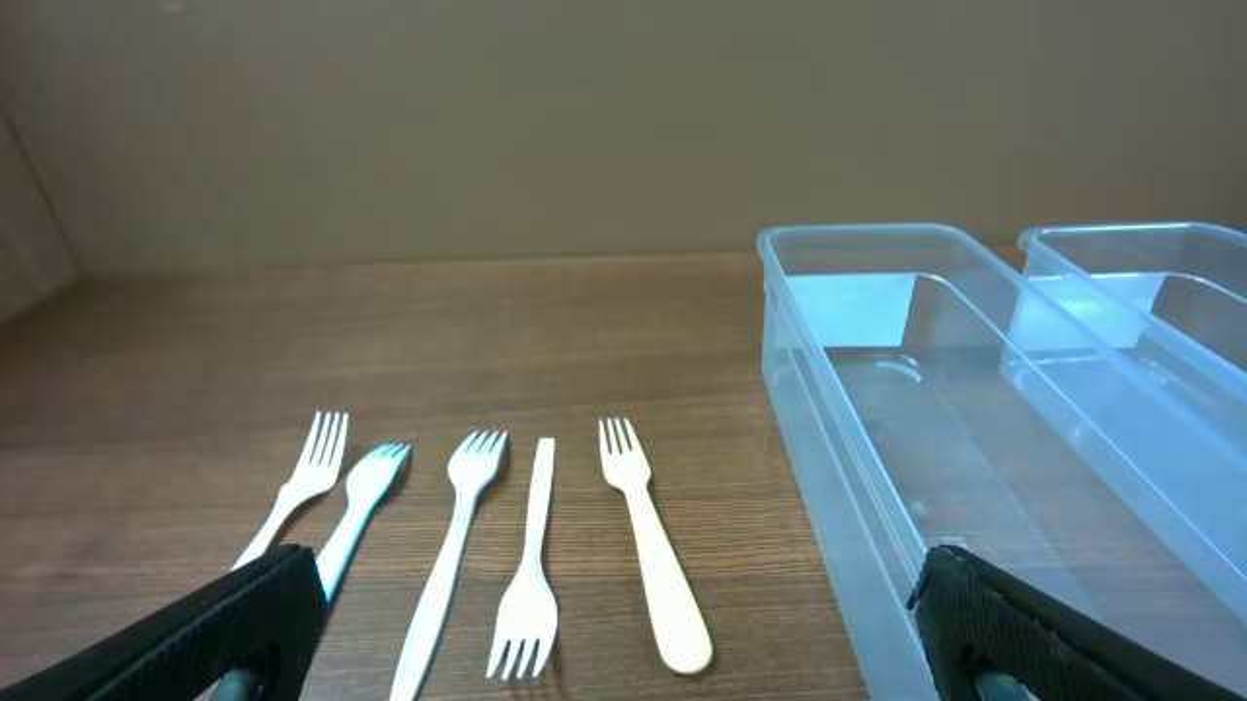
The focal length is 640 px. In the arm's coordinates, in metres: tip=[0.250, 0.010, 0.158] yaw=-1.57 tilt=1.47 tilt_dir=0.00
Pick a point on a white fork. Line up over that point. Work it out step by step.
White fork: pixel (527, 629)
Spot straight below the gripper: below the image
Offset right in the image ≈ -0.046 m
Offset up in the image ≈ 0.106 m
Image right, in the arm's axes = (cos(yaw), sin(yaw)) = (cos(-1.57), sin(-1.57)) = (0.001, -1.000)
Image up, in the arm's axes = (-sin(yaw), cos(yaw)) = (1.000, 0.001)
Move = offset right · image right + offset up · image up = -0.046 · (0.001, -1.000) + 0.106 · (1.000, 0.001) = (0.106, 0.046) m
New position = tip + move = (0.250, 0.010) + (0.106, 0.046) = (0.356, 0.056) m
Distance to move = √(0.106² + 0.046²) = 0.116 m
Lined up already (within 0.02 m)? 0.116 ≥ 0.02, so no
